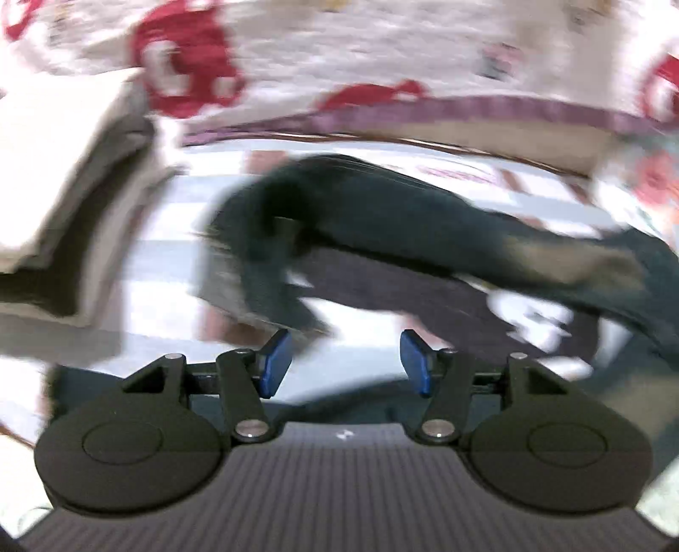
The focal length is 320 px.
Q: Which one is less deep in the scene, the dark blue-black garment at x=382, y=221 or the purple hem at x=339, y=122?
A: The dark blue-black garment.
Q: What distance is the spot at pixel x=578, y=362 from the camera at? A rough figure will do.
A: 12 inches.
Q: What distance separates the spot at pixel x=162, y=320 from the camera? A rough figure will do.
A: 12 inches.
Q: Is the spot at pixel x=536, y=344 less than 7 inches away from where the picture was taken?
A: No.
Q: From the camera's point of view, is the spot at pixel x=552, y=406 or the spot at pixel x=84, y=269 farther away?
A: The spot at pixel x=84, y=269.
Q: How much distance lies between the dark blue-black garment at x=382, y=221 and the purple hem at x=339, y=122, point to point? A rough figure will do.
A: 11 inches.
